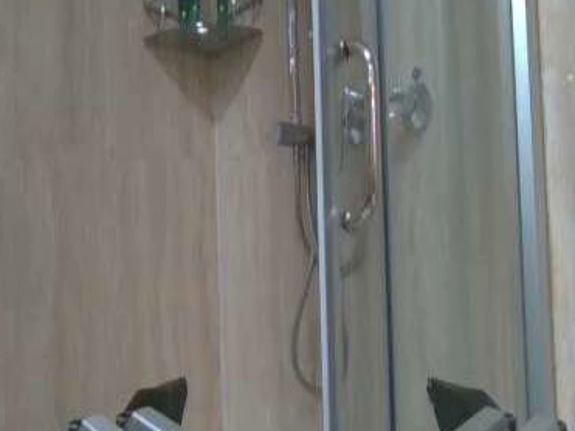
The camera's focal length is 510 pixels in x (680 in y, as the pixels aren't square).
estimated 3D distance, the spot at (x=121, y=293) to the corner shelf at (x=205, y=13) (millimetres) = 572
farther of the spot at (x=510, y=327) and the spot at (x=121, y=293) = spot at (x=121, y=293)
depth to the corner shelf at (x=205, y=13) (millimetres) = 1299
